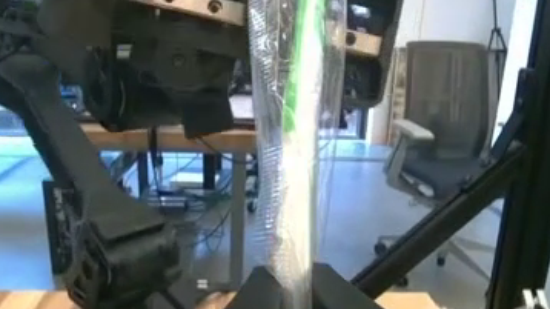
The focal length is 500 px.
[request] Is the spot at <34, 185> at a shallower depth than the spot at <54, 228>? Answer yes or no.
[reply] No.
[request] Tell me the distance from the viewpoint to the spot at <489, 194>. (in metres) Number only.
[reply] 0.42
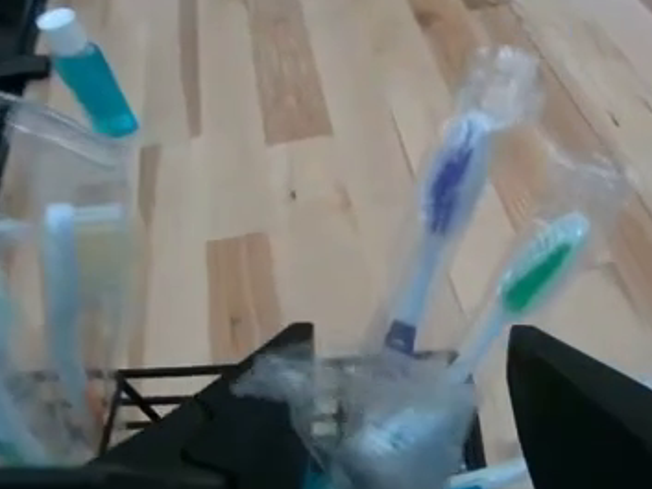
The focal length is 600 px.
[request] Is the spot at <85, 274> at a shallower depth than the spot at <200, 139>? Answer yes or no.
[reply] Yes.
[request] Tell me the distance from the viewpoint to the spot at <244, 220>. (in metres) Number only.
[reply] 0.37
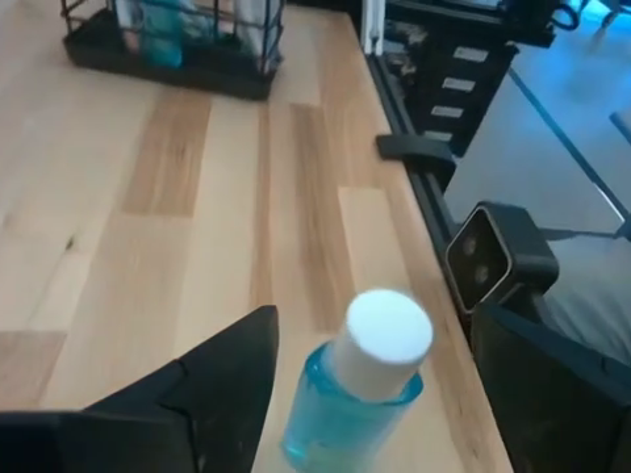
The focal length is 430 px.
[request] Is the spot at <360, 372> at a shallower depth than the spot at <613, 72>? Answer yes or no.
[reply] Yes.
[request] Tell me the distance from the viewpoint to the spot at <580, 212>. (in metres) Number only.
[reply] 1.77
